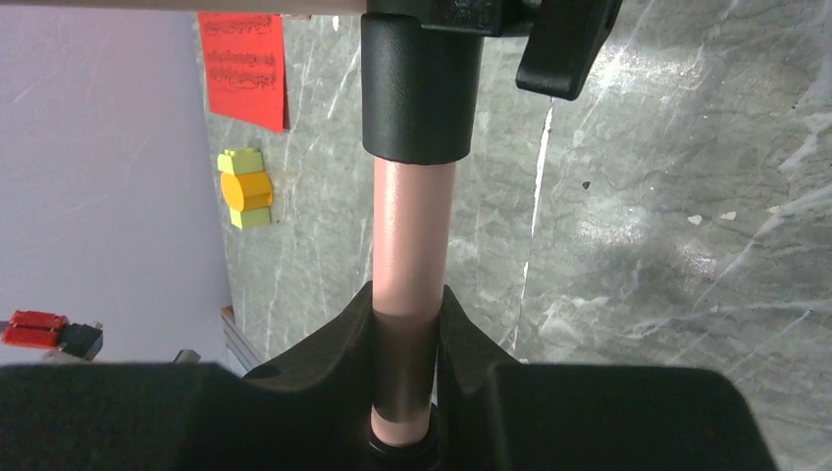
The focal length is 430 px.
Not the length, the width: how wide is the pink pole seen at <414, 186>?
about 16 mm

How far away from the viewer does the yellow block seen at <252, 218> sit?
about 454 mm

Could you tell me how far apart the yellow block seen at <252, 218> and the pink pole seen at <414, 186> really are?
about 413 mm

